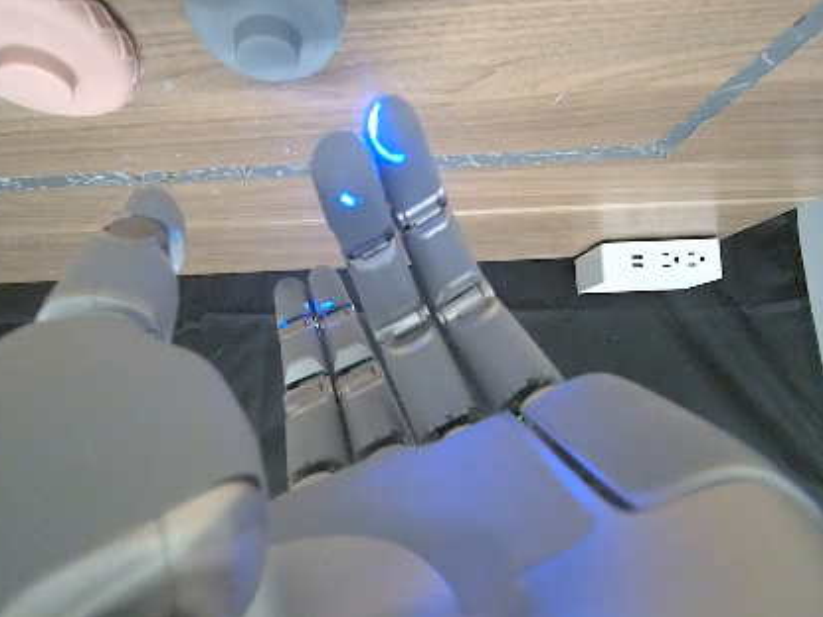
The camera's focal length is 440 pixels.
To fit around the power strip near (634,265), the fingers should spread 6 cm.
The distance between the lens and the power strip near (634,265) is 51 cm.
